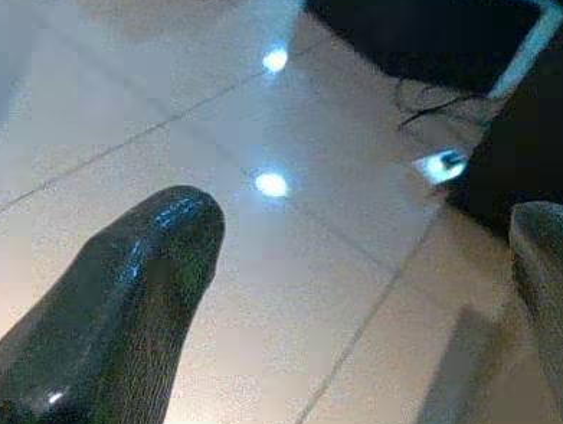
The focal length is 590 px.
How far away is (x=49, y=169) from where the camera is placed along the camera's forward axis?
0.926m

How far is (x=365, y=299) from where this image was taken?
946mm

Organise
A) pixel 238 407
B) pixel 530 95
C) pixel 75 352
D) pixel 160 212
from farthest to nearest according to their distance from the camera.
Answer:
pixel 530 95 → pixel 238 407 → pixel 160 212 → pixel 75 352

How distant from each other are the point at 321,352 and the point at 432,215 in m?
0.414

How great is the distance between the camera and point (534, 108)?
3.118 feet

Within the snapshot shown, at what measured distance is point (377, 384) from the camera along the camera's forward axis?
858 millimetres

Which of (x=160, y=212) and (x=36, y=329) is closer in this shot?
(x=36, y=329)

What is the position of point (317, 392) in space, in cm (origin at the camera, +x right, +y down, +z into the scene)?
(5.0, 24.9, 82.5)

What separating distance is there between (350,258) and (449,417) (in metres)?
0.287

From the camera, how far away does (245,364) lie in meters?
0.817

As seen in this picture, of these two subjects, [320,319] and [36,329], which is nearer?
[36,329]

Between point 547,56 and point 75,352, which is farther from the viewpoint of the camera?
point 547,56

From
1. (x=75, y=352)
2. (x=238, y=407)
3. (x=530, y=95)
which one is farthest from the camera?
(x=530, y=95)

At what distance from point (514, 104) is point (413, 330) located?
1.369 feet

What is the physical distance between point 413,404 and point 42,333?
86.2 centimetres

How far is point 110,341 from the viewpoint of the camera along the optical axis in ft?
0.212

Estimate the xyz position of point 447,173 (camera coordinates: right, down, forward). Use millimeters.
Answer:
(345, -79, 1199)

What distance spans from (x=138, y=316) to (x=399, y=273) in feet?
3.167

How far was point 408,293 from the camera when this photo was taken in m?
0.982

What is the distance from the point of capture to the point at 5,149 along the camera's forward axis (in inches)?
36.46

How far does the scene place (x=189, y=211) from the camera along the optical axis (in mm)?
94

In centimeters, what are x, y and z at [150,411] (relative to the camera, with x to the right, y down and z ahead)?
(-1.7, 2.5, 7.7)

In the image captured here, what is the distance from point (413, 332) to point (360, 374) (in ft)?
0.419
